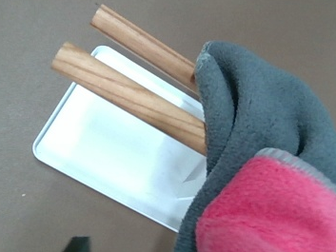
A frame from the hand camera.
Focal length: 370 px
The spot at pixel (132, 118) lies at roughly thirty centimetres from the camera.
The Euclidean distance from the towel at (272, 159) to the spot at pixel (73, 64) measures ten centimetres.
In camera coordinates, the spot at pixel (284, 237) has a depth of fourteen centimetres.
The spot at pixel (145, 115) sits seventeen centimetres from the camera.
